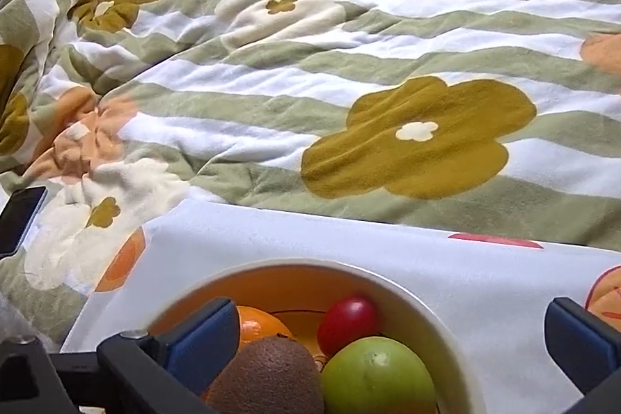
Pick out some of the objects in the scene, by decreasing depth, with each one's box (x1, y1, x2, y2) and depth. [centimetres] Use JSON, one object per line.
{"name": "red tomato", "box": [317, 296, 380, 358], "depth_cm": 25.7}
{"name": "orange fruit", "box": [237, 305, 292, 348], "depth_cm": 23.5}

